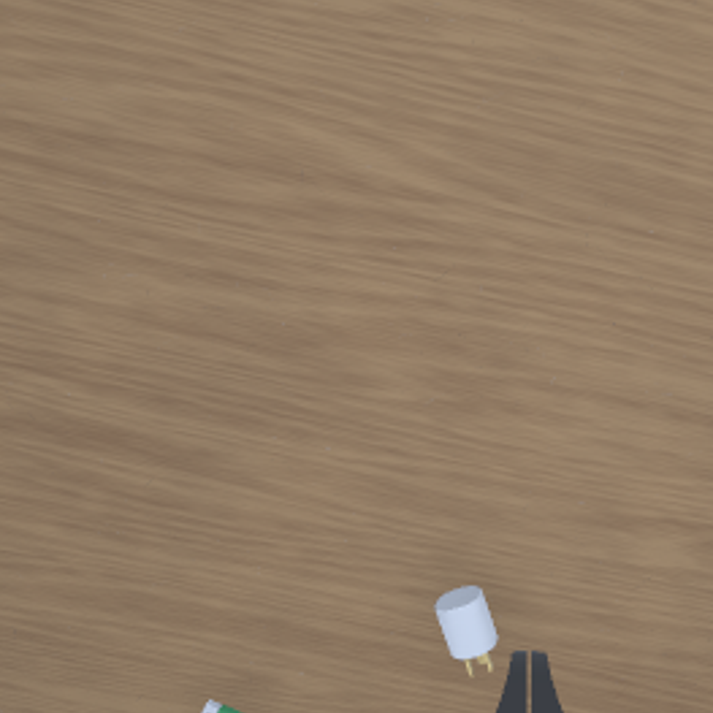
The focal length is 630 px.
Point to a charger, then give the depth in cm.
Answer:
[467, 624], 34.4 cm

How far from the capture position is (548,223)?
34.9cm

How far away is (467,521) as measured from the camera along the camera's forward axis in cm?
37.1

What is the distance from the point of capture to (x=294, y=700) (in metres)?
0.41

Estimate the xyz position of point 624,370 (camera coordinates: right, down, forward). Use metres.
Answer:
(0.153, 0.006, 0.341)

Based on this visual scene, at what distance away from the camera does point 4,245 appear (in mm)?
429

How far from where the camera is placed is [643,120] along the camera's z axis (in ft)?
1.09

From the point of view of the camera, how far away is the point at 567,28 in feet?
1.12

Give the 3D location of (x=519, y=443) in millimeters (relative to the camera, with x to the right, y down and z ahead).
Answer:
(97, 51, 360)

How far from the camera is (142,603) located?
16.94 inches

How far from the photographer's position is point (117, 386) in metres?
0.42

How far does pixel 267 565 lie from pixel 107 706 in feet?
0.53
